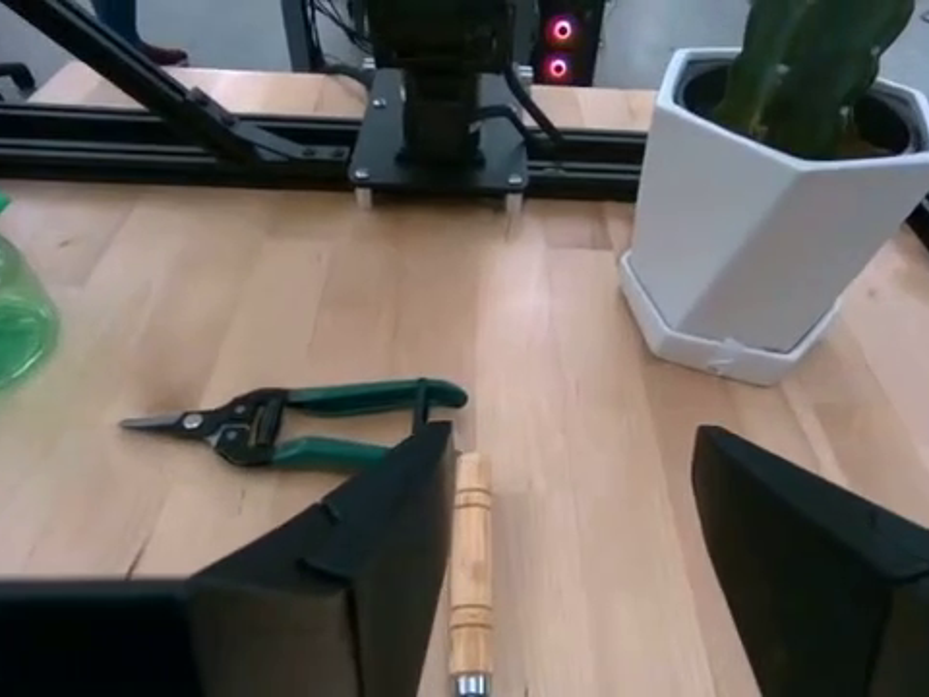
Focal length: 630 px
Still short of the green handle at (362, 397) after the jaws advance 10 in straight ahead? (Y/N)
N.

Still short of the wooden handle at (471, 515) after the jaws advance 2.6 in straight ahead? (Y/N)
Y.

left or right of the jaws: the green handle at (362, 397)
For the green handle at (362, 397), it's left.

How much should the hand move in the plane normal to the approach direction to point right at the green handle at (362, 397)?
The alignment correction needed for the green handle at (362, 397) in the gripper's frame is 9.1 cm left and 8.0 cm down.

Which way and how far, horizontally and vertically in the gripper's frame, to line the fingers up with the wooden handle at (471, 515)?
It's 3.2 cm left and 10.8 cm down in the gripper's frame.

